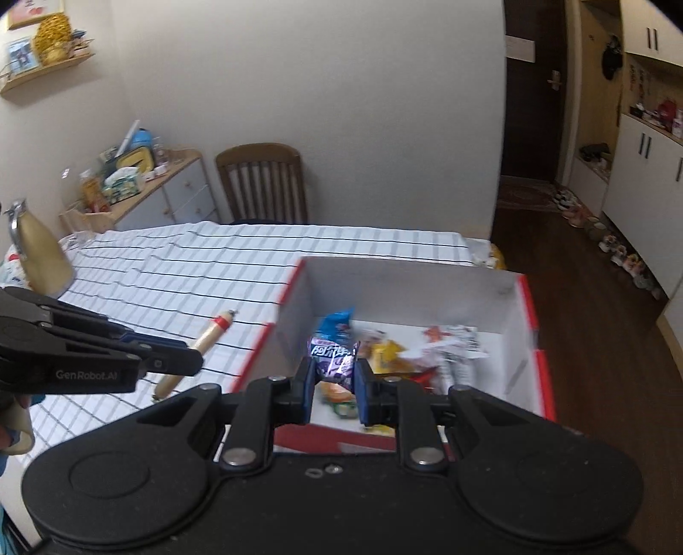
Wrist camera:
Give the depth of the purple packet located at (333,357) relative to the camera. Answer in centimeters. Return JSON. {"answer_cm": 15.5}
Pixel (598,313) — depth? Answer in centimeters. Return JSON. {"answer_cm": 129.7}
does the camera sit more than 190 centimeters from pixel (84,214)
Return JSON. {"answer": false}
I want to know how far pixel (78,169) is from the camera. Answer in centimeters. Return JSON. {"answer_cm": 83.8}
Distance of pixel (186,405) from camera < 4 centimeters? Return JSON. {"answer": false}
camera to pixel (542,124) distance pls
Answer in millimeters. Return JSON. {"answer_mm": 2103}
